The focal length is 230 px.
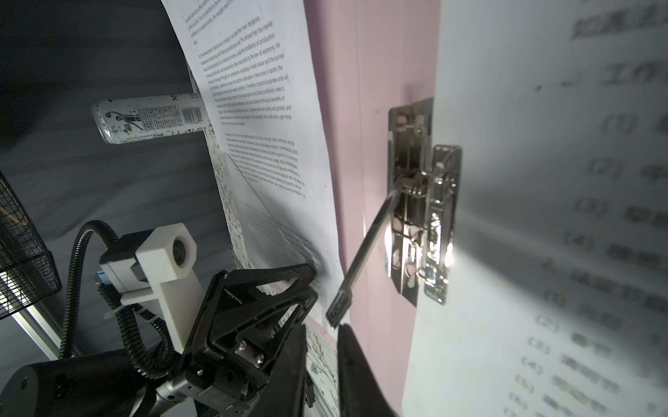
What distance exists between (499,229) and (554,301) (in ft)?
0.08

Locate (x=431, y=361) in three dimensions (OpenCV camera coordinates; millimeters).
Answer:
(59, 80, 126)

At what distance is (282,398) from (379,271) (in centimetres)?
9.5

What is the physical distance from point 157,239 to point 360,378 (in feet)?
0.52

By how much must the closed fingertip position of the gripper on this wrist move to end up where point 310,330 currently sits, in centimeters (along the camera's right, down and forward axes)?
(-1.4, 9.9, 19.9)

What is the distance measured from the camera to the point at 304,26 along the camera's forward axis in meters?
0.12

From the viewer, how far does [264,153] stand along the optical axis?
207 mm

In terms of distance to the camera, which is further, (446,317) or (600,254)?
(446,317)

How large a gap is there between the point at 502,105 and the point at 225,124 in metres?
0.25

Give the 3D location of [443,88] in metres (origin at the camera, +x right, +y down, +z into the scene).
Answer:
(0.042, -0.037, 0.081)

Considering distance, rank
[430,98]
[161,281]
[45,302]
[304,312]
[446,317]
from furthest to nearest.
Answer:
1. [45,302]
2. [304,312]
3. [161,281]
4. [446,317]
5. [430,98]

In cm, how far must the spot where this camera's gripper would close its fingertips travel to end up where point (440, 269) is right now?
5.9

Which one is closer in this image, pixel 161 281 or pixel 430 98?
pixel 430 98

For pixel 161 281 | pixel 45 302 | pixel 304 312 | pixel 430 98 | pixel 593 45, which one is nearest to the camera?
pixel 593 45

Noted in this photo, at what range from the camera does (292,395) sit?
6.1 centimetres

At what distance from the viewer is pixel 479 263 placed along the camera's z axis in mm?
90

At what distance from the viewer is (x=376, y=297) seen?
0.504 ft

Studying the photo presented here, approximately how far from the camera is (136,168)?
18.63 inches

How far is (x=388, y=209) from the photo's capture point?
10.6 cm

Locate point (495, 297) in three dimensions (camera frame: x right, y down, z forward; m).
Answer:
(0.066, 0.033, 0.089)

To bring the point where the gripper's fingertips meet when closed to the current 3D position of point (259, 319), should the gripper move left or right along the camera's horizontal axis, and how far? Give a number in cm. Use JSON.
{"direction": "left", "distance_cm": 4.7}

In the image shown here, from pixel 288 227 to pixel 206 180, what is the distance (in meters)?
0.42

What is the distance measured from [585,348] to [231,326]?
183 millimetres

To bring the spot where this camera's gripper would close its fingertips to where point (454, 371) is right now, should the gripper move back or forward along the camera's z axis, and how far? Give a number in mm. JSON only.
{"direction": "forward", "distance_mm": 21}

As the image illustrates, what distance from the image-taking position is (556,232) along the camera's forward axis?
0.07 metres

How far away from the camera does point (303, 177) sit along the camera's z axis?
17.2cm

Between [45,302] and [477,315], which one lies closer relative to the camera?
[477,315]
